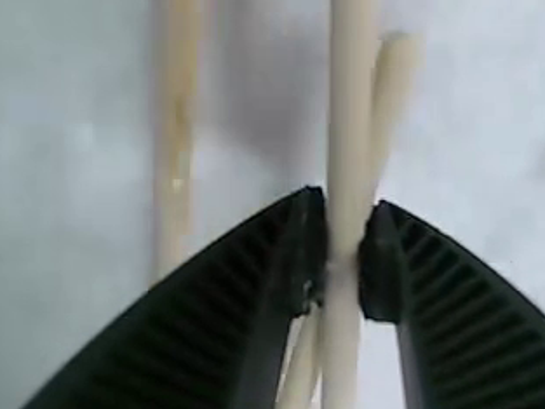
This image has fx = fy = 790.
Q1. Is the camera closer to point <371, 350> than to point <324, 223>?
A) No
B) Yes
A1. A

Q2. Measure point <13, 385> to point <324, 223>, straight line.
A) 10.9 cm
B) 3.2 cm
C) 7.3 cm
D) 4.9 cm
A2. C

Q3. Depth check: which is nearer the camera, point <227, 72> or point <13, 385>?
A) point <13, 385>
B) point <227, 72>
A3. B

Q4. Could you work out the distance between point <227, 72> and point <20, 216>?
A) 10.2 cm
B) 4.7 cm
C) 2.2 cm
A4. B

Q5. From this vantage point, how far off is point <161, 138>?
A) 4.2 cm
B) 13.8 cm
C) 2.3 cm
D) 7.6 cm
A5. B

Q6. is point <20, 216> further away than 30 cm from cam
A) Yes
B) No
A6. B

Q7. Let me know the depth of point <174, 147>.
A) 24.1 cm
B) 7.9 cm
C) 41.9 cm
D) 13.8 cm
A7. D

